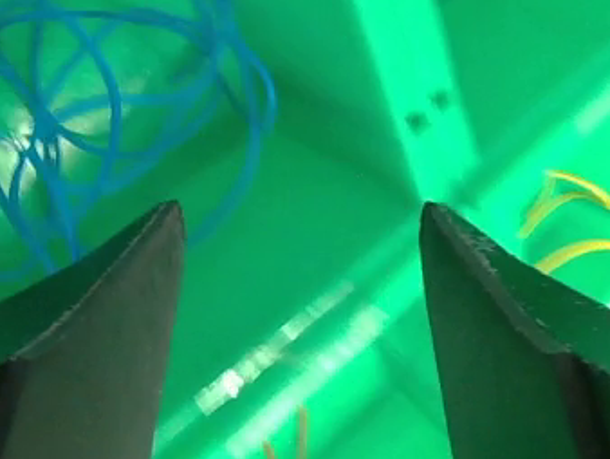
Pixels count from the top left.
blue coil (x, y) - 69,143
